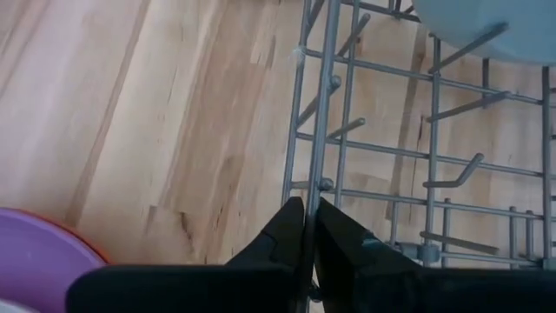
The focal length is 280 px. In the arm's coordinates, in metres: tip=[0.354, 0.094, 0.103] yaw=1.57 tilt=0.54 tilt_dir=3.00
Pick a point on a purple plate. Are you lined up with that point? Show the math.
Purple plate: at (47, 257)
Going straight down, the gripper lands at: (281, 207)
Gap right in the image ≈ -0.150 m
Gap up in the image ≈ -0.031 m
Image right, in the arm's axes = (cos(yaw), sin(yaw)) = (cos(1.57), sin(1.57)) = (0.001, 1.000)
Image up, in the arm's axes = (-sin(yaw), cos(yaw)) = (-1.000, 0.001)
Move = gap right × image right + gap up × image up = -0.150 × (0.001, 1.000) + (-0.031) × (-1.000, 0.001) = (0.031, -0.150) m
Goal = tip + move = (0.354, 0.094) + (0.031, -0.150) = (0.385, -0.056) m
Length of the move = √(0.031² + (-0.150)²) = 0.153 m
Lined up (within 0.02 m)? 0.153 ≥ 0.02, so no
